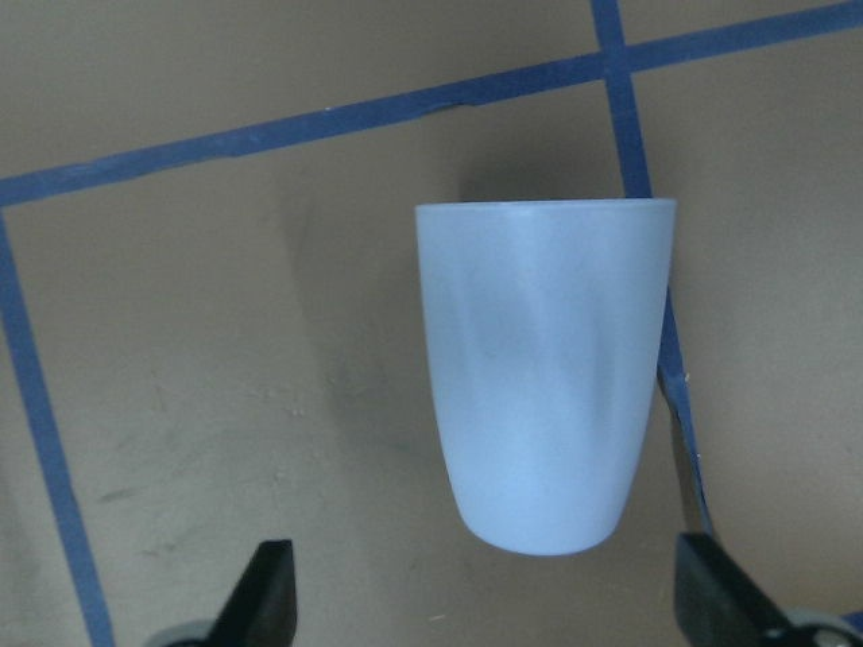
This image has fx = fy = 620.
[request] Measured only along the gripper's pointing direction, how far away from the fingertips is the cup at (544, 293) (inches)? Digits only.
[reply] 0.5
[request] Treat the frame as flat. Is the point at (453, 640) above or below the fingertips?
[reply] below
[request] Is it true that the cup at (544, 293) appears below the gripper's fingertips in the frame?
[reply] no
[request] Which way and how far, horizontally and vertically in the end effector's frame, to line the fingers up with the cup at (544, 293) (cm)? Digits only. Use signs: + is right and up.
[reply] [+1.7, +6.6]
